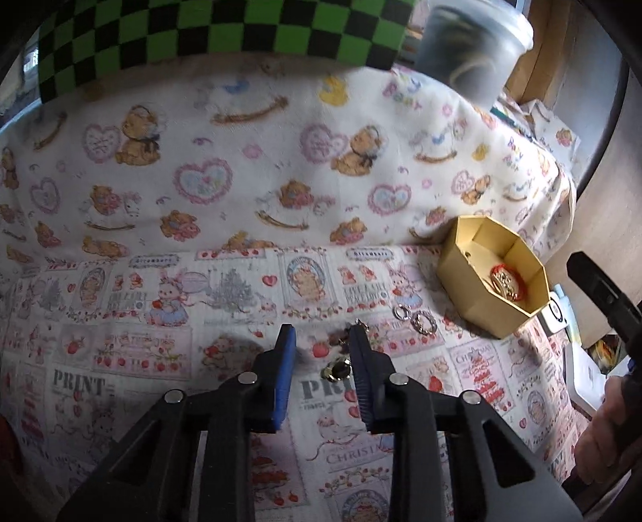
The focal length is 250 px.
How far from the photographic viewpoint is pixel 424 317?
17.7cm

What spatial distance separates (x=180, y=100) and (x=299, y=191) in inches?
3.74

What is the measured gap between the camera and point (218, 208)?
0.493ft

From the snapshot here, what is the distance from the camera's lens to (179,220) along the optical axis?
147 millimetres

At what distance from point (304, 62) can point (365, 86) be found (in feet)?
0.118

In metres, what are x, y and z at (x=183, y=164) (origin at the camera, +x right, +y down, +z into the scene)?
(-0.077, -0.059, 0.117)

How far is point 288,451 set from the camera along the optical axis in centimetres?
10.4

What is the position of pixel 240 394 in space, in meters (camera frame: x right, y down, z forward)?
(-0.025, 0.040, 0.068)

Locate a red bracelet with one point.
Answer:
(518, 277)

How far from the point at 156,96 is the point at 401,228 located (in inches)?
8.16

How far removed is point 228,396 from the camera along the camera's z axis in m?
0.066

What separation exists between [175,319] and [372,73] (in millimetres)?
185

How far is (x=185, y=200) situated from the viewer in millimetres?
136

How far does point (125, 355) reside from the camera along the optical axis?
0.359 ft

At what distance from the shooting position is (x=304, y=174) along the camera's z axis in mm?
146

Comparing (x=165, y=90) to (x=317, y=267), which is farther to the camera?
(x=317, y=267)

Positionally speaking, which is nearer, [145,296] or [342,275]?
[145,296]

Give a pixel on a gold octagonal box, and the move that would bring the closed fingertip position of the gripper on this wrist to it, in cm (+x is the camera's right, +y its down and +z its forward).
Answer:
(458,269), offset (11.8, -3.4, 5.4)

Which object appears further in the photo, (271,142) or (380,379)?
(271,142)
